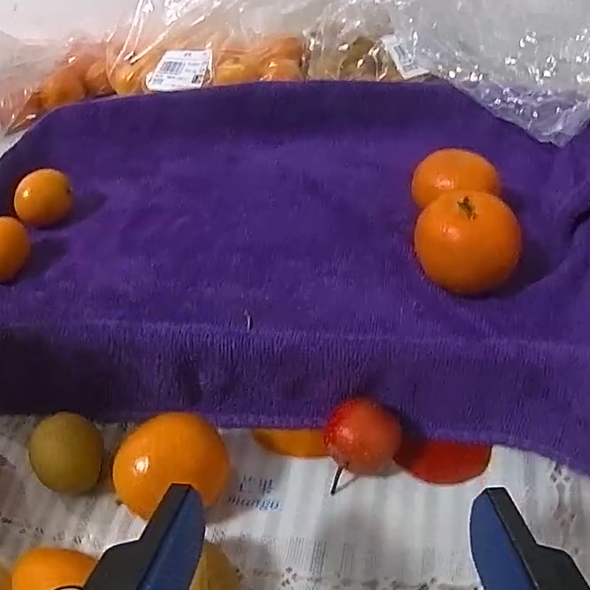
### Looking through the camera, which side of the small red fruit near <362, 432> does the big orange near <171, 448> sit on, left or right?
left

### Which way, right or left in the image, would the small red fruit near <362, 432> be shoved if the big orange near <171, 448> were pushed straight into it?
right

